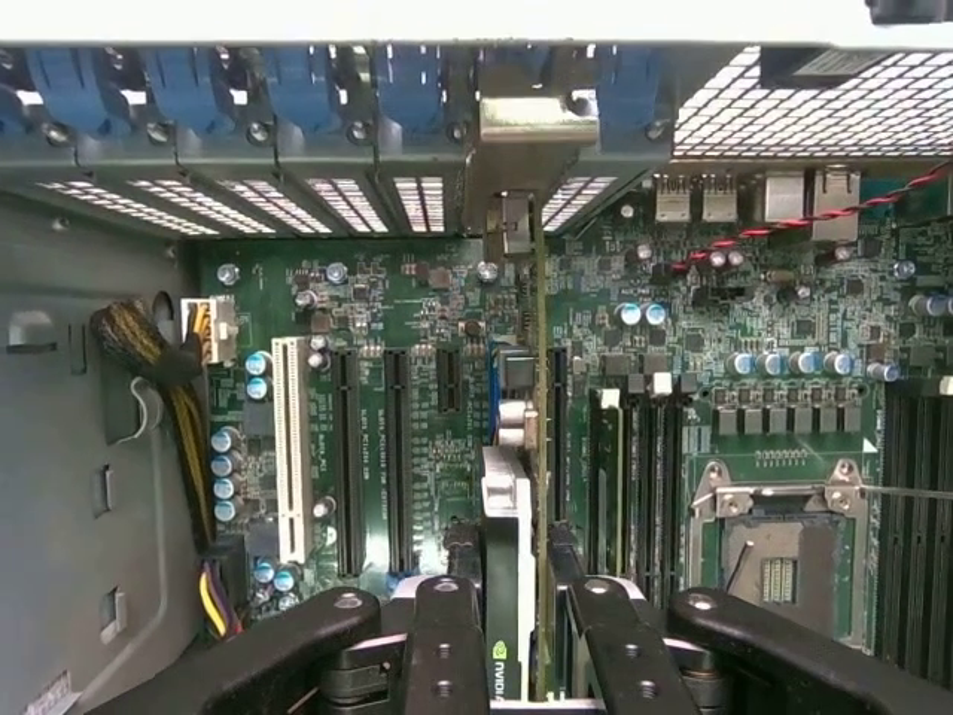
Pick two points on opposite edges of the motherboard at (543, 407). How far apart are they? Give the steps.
Physical size ≈ 27.6 cm
Edges: (209, 398), (886, 417)
Size in pixels = √((886 - 209)² + (417 - 398)²) = 677 px
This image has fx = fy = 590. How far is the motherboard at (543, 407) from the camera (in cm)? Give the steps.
Depth = focal length × physical size / size in pixels = 590 × 27.6 / 677 = 24.1 cm
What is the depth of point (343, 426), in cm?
23.0
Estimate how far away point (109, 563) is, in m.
0.17
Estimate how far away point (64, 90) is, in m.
0.10
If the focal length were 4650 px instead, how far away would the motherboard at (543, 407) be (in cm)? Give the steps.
Depth = focal length × physical size / size in pixels = 4650 × 27.6 / 677 = 189.6 cm
